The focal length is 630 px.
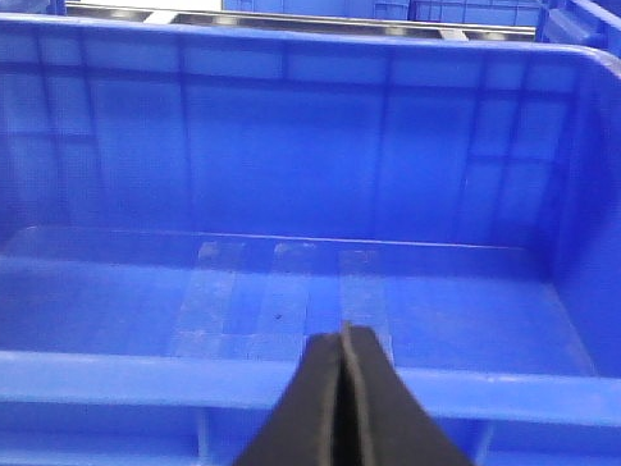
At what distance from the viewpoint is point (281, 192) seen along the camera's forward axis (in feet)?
1.532

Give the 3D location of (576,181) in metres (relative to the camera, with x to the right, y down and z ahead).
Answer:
(0.179, -0.035, 0.419)

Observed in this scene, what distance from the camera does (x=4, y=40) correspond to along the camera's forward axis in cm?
41.5

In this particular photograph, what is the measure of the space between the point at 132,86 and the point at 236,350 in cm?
18.9

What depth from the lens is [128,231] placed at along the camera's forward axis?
48.8cm

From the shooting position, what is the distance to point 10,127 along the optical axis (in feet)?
1.459

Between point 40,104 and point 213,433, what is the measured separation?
0.348m

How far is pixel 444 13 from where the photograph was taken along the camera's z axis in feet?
5.848

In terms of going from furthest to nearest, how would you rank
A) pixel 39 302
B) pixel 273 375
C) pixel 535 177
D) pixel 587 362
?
pixel 535 177
pixel 39 302
pixel 587 362
pixel 273 375

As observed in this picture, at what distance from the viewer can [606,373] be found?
36.7cm

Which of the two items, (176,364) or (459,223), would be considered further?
(459,223)

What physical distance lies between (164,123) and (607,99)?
0.290 meters

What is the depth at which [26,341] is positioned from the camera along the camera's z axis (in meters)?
0.389

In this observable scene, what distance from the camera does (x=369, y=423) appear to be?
83 millimetres

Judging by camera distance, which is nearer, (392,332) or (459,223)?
(392,332)

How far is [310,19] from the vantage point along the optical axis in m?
1.102

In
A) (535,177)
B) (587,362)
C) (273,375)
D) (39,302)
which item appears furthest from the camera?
(535,177)

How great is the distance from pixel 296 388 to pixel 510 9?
191.4 cm

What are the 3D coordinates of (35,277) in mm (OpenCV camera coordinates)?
(-186, 30, 439)

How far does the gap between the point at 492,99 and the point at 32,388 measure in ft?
1.170

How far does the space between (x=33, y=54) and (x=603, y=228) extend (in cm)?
37.9

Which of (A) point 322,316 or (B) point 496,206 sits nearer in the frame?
(A) point 322,316

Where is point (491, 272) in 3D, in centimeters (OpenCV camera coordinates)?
(13.3, 2.9, 46.1)
